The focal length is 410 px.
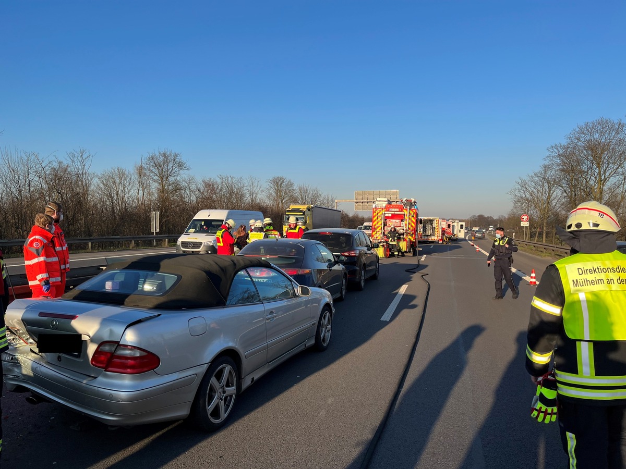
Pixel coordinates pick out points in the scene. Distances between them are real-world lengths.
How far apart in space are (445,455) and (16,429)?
3617 millimetres

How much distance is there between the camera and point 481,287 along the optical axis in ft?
42.0

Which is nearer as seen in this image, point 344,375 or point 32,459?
point 32,459

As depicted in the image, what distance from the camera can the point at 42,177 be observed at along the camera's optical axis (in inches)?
874

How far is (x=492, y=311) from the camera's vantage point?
9.05 meters

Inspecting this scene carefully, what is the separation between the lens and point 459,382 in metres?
4.82

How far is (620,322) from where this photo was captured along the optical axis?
2.20 m

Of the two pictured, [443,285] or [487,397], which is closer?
[487,397]

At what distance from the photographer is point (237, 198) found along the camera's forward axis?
4369 centimetres

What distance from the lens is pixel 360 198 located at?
5522 centimetres

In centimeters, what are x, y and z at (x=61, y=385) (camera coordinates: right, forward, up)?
(-189, 308, -114)

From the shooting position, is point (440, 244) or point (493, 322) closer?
point (493, 322)

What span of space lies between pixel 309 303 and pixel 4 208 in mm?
21173

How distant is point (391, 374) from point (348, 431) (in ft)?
5.07

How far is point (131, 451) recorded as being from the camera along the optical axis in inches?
127

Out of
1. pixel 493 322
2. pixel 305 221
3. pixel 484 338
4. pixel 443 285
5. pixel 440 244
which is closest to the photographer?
pixel 484 338

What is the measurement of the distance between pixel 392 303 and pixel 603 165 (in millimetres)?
33340

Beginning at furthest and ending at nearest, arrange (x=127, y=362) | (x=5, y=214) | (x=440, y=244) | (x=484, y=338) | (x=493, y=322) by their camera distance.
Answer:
(x=440, y=244) → (x=5, y=214) → (x=493, y=322) → (x=484, y=338) → (x=127, y=362)

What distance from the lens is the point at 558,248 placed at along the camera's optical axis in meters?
26.6

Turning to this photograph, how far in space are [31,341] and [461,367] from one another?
478 centimetres

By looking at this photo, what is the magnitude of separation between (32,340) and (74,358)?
543 mm

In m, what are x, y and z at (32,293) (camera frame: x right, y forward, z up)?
(-3.86, 5.63, -0.81)

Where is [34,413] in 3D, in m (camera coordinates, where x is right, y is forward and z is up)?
(-2.61, 3.84, -1.68)
